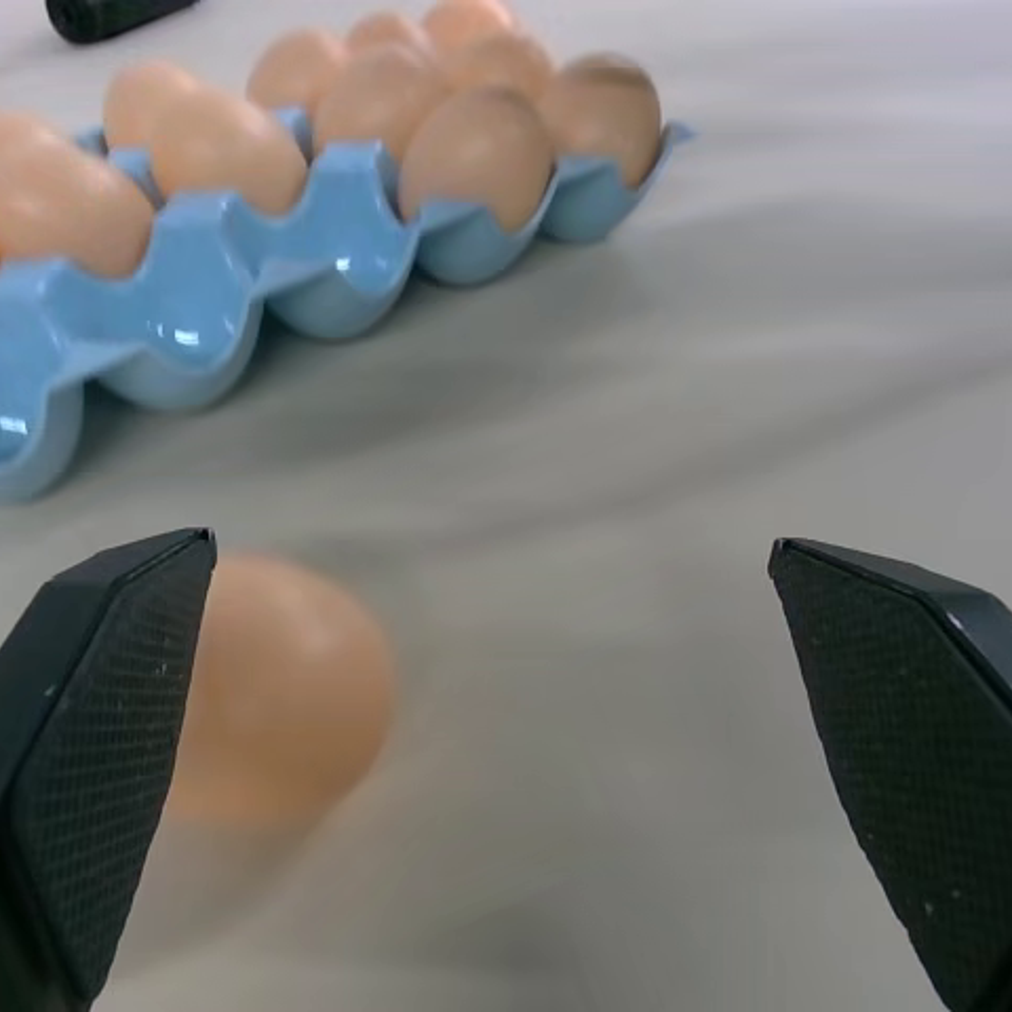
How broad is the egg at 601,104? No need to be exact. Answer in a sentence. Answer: My estimate is 4 cm.
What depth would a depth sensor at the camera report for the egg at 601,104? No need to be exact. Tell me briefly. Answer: About 24 cm.
